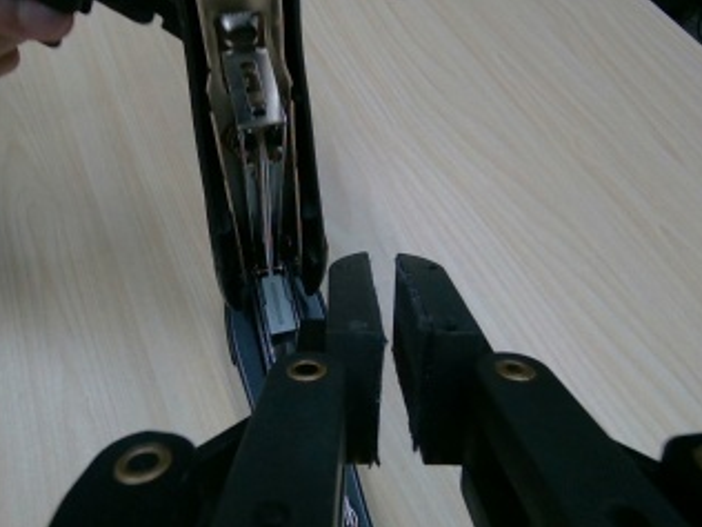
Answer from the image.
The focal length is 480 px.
Query: What is the direct line distance between the spot at pixel 103,325 and the spot at 252,132? No need to be exact.
Result: Approximately 15 cm.
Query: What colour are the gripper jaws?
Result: The gripper jaws are black.
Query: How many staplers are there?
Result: There is one stapler.
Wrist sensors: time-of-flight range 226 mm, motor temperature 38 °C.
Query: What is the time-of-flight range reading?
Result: 226 mm
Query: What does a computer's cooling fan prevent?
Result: Overheating
Query: distance from the spot at pixel 432,227 to the spot at pixel 627,245? No need to be exact.
Result: My estimate is 13 cm.
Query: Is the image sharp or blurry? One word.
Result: Blurry
Query: Distance of the spot at 252,132 from the lens? No need to be exact.
Result: 17 cm, roughly.
